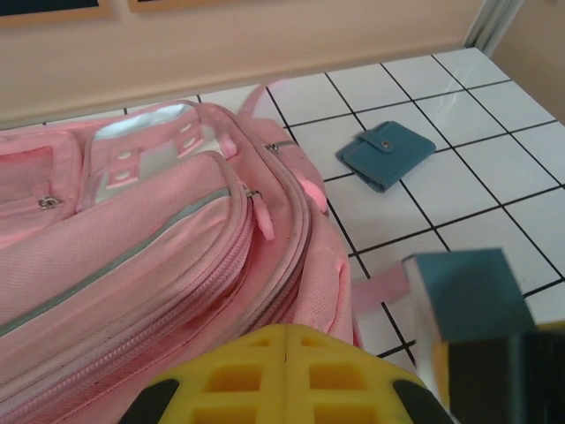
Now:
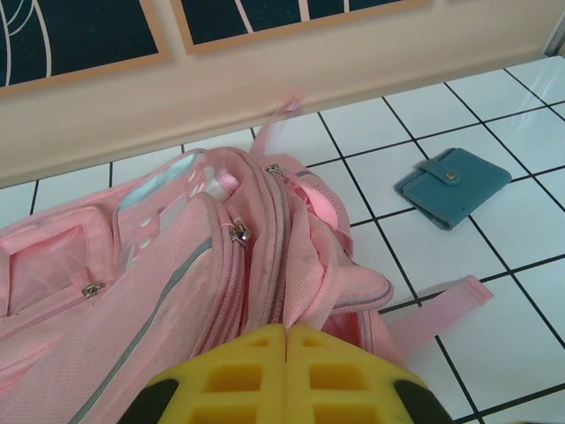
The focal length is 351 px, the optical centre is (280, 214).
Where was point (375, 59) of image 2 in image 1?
[319, 36]
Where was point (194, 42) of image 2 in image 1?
[139, 0]
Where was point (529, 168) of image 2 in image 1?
[450, 141]
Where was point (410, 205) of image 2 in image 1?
[350, 170]
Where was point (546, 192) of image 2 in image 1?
[463, 161]
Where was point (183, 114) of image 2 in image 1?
[126, 77]
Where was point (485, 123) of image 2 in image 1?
[415, 101]
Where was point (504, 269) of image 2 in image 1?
[428, 226]
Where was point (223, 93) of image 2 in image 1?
[169, 57]
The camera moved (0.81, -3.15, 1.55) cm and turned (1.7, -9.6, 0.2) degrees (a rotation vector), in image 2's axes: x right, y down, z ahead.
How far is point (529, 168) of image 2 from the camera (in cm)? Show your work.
In image 1: (450, 141)
Lens distortion: small
With the camera's turn undone = (450, 141) rotated by (-1.7, 9.6, -0.2) degrees = (528, 144)
Parallax in y = 144 − 168 = -24 px
Pixels from centre = 144 − 214 = -70 px
Depth = (focal length × move down − pixels from centre × move ahead) ÷ parallax = (351 × (-3.15) − (-70) × 1.55) ÷ (-24) = (-1105.65 − (-108.5)) ÷ (-24) = -997.15 ÷ (-24) = 41.5 cm
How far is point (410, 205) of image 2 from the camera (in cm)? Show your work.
In image 1: (350, 170)
Lens distortion: small
With the camera's turn undone = (350, 170) rotated by (-1.7, 9.6, -0.2) degrees = (413, 178)
Parallax in y = 178 − 205 = -27 px
Pixels from centre = 178 − 214 = -36 px
Depth = (focal length × move down − pixels from centre × move ahead) ÷ parallax = (351 × (-3.15) − (-36) × 1.55) ÷ (-27) = (-1105.65 − (-55.8)) ÷ (-27) = -1049.85 ÷ (-27) = 38.9 cm
